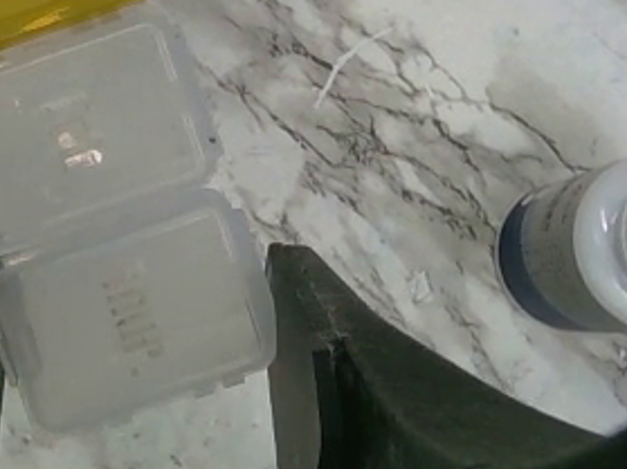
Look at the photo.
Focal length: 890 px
Question: Does the gap between the lens and the point at (x=331, y=187) exceed 50 centimetres? Write 1 for yes and 0 for no.
Answer: 0

Question: At what distance from the camera does the point at (x=526, y=63) appear?
Answer: around 32.8 centimetres

Question: Which object, the point at (x=515, y=277) or the point at (x=144, y=322), has more distance to the camera?
Answer: the point at (x=515, y=277)

Question: How far away from the viewer does the point at (x=131, y=322) sit?
Answer: around 12.7 centimetres

Question: The point at (x=156, y=93) — depth?
Answer: around 12.4 centimetres

Question: Is the gap between the camera and the point at (x=126, y=214) smaller than 30 centimetres? Write 1 for yes and 0 for no.
Answer: 1

Question: Tell me the distance between the point at (x=156, y=93) and the point at (x=331, y=187).
Answer: around 18.9 centimetres

